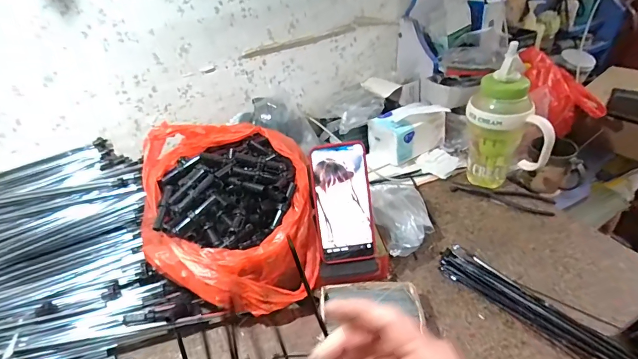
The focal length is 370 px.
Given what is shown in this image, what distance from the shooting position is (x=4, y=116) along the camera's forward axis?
0.609 metres

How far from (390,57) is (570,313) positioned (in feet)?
2.187

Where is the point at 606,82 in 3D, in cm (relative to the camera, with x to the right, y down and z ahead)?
(88.6, -29.9, 114.5)

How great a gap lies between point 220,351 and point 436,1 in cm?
87.4

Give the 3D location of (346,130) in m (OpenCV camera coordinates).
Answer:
(0.059, -0.104, 0.796)

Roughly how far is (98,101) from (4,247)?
277 millimetres

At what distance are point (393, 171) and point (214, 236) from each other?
16.34 inches

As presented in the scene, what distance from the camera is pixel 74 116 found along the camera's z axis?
65.9cm

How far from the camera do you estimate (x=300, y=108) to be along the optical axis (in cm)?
87.2

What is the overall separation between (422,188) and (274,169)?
346 mm

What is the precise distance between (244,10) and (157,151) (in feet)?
1.069

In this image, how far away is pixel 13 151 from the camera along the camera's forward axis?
0.628m

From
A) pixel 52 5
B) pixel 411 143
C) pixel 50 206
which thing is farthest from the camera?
pixel 411 143

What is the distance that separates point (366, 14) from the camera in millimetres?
834

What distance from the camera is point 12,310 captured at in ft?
1.633

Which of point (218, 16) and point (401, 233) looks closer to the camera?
point (401, 233)

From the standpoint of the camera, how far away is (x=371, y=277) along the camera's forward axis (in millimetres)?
570

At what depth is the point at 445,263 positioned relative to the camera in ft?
1.847

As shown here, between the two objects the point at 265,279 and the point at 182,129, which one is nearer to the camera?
the point at 265,279

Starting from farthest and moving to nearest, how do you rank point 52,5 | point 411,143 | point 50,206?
1. point 411,143
2. point 50,206
3. point 52,5

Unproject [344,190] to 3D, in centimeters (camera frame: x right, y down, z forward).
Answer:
(3.6, 1.6, 51.3)

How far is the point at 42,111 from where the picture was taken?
2.080 ft

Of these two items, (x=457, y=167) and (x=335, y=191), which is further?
(x=457, y=167)
